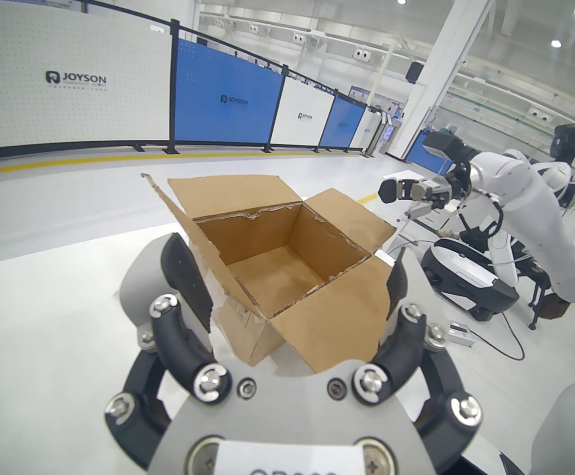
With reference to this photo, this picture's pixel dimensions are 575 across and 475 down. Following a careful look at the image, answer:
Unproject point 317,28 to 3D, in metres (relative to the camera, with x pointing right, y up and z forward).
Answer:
(0.789, 6.920, 6.739)

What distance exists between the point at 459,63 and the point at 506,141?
377.5cm

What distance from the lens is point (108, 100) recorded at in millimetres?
1710

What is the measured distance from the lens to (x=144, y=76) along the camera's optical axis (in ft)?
5.912

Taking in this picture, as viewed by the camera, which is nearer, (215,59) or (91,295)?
(91,295)

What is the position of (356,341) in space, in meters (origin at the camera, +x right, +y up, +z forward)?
(0.090, -0.149, 0.305)

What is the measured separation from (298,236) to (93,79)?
7.345 ft

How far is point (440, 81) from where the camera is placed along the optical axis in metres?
5.189

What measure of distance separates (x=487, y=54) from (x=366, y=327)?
383.33 inches

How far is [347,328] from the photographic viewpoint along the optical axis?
0.315 m

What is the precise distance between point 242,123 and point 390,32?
6.763 meters

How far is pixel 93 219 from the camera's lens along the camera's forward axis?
129.3 centimetres

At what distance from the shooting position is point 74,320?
339 millimetres

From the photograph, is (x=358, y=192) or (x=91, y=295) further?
(x=358, y=192)

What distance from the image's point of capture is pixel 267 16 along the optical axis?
6.696 meters

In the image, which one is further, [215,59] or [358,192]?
[358,192]

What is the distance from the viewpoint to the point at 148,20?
1.580 metres

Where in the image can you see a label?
(236, 311)
